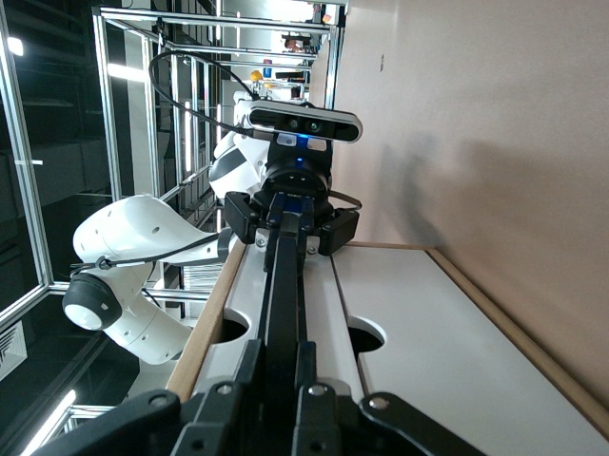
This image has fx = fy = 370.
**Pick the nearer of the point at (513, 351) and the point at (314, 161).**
The point at (513, 351)

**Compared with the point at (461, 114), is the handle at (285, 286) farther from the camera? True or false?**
False

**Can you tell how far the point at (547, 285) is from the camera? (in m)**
~0.206 metres

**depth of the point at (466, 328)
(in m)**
~0.222 metres

